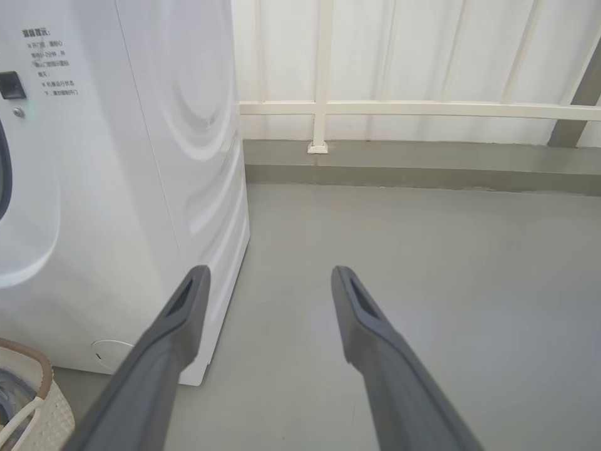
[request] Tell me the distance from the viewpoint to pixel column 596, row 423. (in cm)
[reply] I'd estimate 46.7 centimetres.
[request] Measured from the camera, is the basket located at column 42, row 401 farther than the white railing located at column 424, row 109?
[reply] no
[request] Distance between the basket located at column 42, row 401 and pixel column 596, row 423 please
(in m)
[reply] Estimated: 0.737 metres.
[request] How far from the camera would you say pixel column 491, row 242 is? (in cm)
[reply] The camera is 82.9 centimetres from pixel column 491, row 242.
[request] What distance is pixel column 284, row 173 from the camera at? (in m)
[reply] The camera is 1.078 metres from pixel column 284, row 173.
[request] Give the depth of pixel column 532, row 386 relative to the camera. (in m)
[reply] Close to 0.514 metres.
